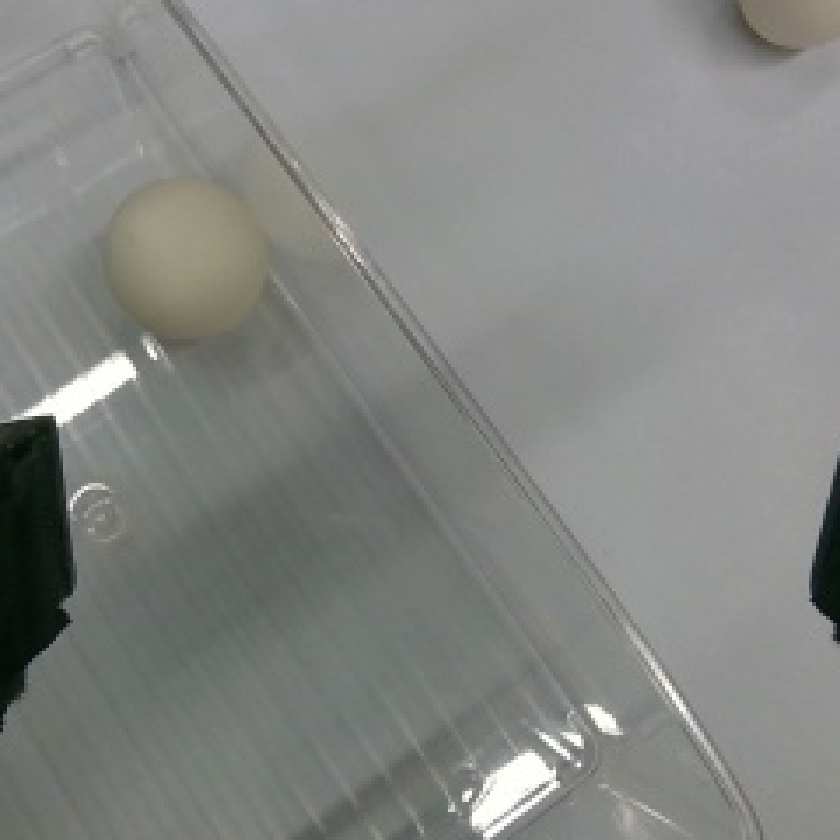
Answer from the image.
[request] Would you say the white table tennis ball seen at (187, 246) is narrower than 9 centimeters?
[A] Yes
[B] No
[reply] A
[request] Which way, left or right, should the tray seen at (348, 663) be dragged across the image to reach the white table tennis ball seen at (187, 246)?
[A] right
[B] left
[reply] B
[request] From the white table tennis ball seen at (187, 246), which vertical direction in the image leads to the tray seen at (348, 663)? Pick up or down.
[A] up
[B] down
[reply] B
